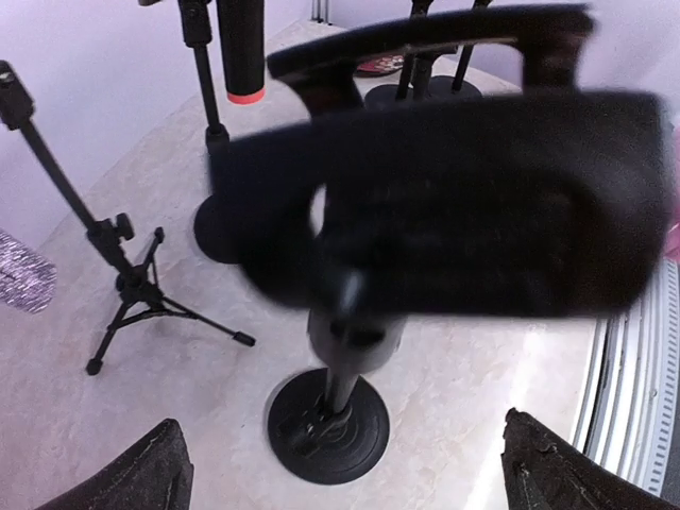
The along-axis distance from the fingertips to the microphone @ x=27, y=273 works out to 7.8 centimetres.
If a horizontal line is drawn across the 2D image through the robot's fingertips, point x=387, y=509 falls below it.
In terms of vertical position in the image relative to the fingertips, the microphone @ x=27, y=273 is further up.
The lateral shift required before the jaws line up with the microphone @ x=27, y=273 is 17.9 centimetres left.
